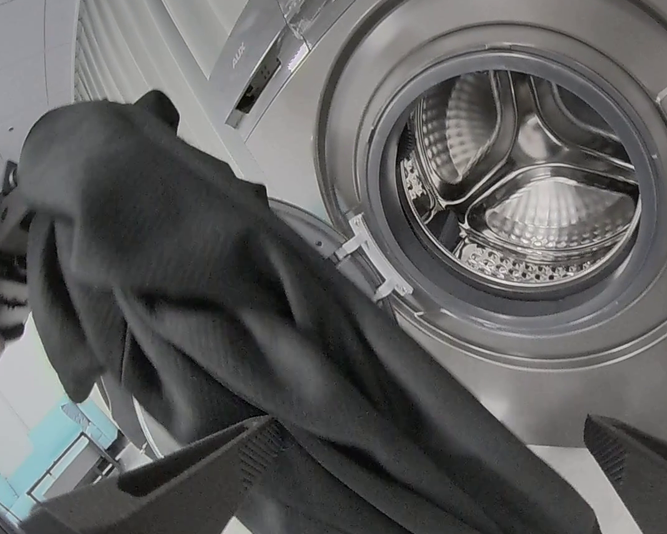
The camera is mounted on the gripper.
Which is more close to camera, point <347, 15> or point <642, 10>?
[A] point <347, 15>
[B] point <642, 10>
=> B
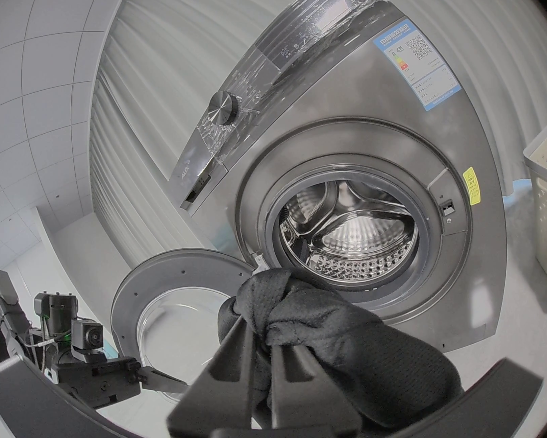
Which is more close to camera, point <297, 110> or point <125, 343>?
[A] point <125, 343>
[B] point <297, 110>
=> B
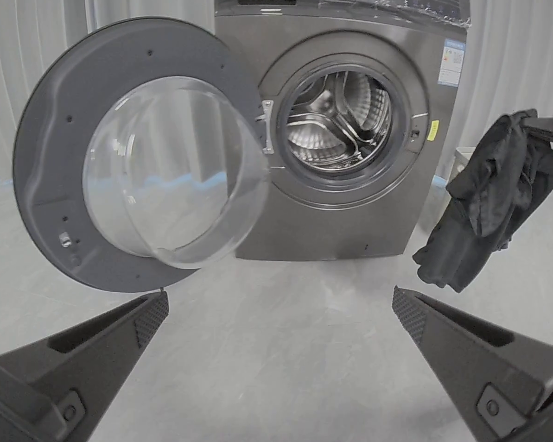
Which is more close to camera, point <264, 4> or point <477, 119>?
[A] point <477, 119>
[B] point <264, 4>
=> B
